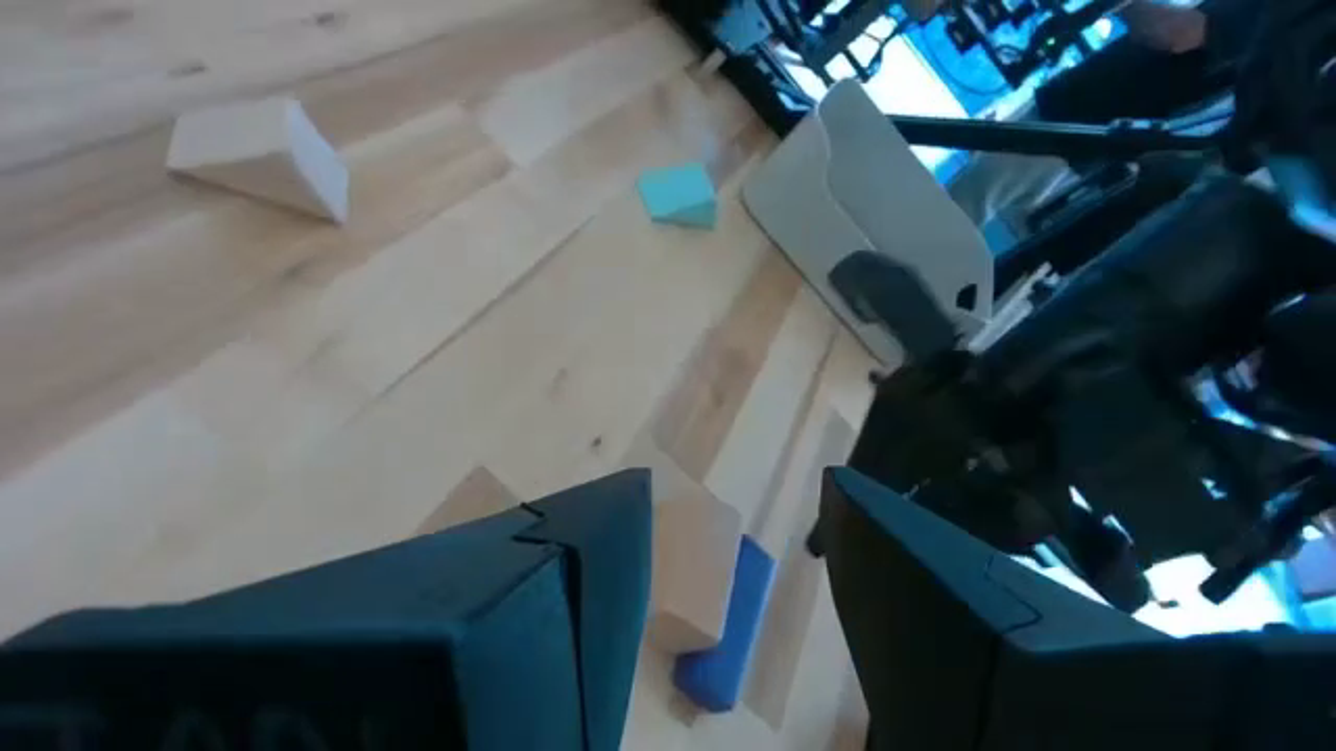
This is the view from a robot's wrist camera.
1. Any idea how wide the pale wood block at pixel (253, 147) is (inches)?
It's about 1.4 inches across.
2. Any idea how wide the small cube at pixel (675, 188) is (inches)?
It's about 1.8 inches across.
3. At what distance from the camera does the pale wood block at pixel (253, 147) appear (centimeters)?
Looks like 23.3 centimeters.
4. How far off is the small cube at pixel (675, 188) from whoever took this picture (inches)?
Roughly 16.4 inches from the viewpoint.
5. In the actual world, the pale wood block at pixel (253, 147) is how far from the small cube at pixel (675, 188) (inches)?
It's about 9.3 inches.
